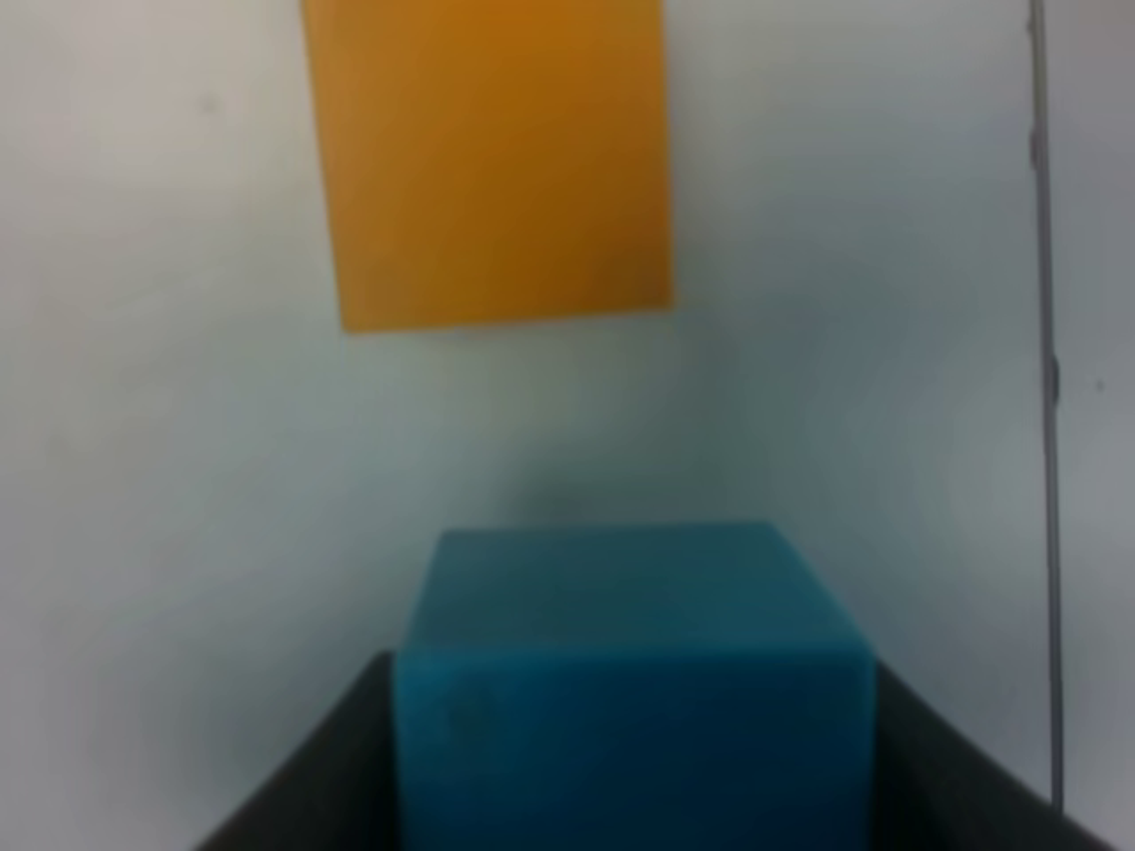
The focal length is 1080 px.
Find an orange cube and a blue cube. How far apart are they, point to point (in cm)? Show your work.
Orange cube: at (490, 160), depth ≈ 13.2 cm
Blue cube: at (630, 683), depth ≈ 9.9 cm
Offset in the image plane ≈ 5.8 cm
Depth offset = 13.2 − 9.9 = 3.3 cm
Distance = √(offset in the image plane² + depth offset²) = √(5.8² + 3.3²) = 6.7 cm
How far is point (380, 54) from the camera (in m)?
0.128
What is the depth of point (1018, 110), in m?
0.185
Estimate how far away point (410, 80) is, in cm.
12.9
